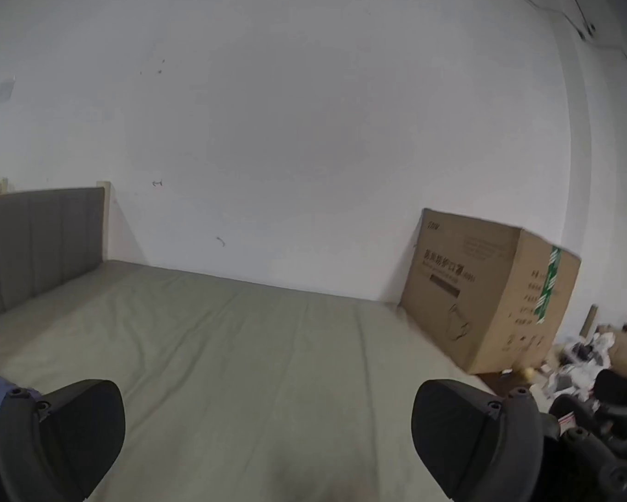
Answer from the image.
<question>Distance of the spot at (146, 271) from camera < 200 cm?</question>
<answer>Yep</answer>
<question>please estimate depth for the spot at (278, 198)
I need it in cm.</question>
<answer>112.4</answer>
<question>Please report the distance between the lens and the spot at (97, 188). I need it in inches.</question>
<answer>34.4</answer>
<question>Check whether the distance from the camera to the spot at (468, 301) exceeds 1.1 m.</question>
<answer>Nope</answer>
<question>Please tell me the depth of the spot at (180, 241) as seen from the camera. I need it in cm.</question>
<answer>108.4</answer>
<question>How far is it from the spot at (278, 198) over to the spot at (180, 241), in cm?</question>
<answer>48.7</answer>
